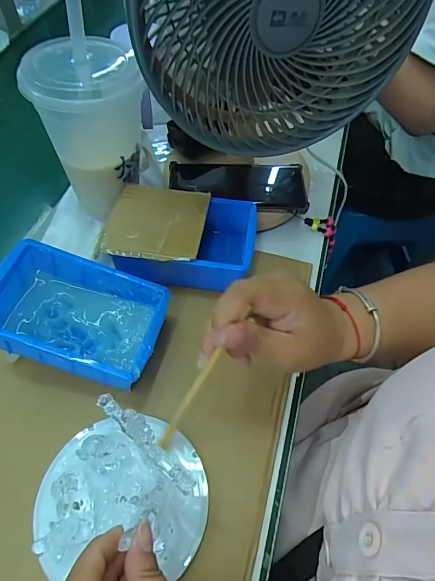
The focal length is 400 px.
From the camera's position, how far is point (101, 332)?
37.7 centimetres

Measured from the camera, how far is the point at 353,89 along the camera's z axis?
34.0 cm

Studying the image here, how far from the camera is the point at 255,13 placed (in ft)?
0.92

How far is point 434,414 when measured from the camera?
20.5cm

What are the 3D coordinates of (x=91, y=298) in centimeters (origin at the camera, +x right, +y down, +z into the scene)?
(-12.3, 0.8, 38.6)

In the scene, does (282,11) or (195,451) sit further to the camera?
(195,451)

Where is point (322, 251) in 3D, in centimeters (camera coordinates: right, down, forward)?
(12.3, -4.5, 46.7)

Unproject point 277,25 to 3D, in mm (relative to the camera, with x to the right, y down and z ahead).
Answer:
(43, -192, 288)

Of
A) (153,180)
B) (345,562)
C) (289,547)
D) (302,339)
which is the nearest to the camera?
(345,562)

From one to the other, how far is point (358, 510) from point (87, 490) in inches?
7.88

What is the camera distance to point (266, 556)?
30.1 centimetres

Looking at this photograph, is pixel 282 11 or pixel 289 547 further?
pixel 289 547

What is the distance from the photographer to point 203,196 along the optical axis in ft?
1.42

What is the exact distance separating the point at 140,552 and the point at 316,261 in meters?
0.34

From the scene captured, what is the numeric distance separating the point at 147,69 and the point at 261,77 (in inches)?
3.71

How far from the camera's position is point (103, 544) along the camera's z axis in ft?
0.70

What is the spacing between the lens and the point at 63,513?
29.1 centimetres

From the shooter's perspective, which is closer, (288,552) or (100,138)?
(288,552)

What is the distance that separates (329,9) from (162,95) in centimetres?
13.8

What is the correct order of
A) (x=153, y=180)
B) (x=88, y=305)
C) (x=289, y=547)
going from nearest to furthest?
(x=289, y=547) < (x=88, y=305) < (x=153, y=180)

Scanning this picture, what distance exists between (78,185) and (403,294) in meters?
0.36

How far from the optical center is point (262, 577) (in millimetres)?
291

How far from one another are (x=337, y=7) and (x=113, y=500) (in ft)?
1.32
